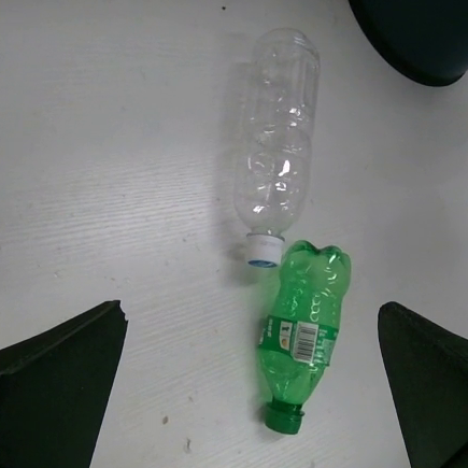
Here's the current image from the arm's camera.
Aligning the TCP with the bottle seen at x=302, y=325 requires a shift to the right.
In this image, the depth of the bottle seen at x=302, y=325 is roughly 13in.
